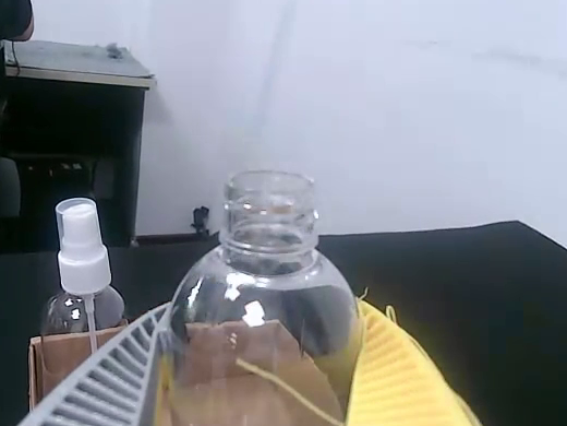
The camera is separated from the box at pixel (56, 354) by 9.9 inches.
Seen from the camera, of the spot at pixel (238, 75) and the spot at pixel (349, 0) the further one is the spot at pixel (238, 75).
Measured from the camera, the farther of the spot at pixel (288, 32) and the spot at pixel (39, 255) is the spot at pixel (288, 32).
